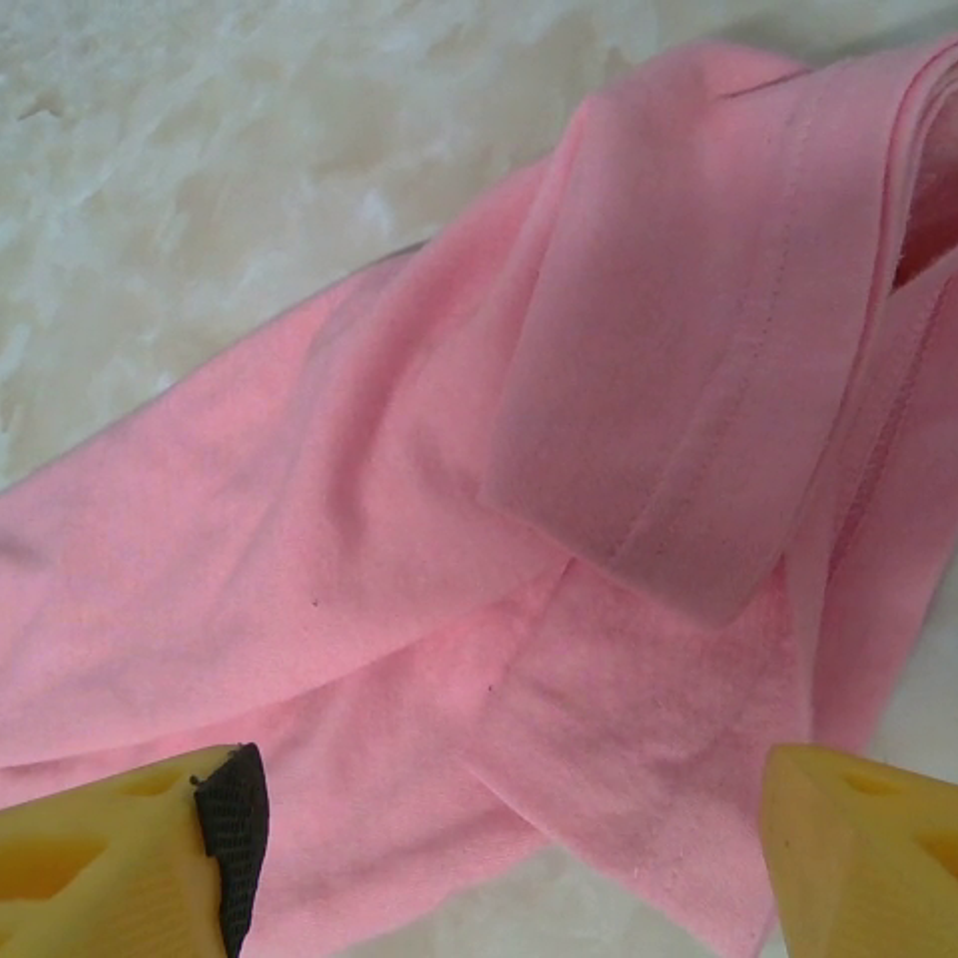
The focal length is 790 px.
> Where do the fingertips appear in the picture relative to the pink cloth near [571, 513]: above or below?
below
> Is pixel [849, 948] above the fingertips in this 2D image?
no
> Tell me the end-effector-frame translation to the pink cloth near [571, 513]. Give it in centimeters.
right 1.2 cm; up 0.2 cm; forward 6.5 cm
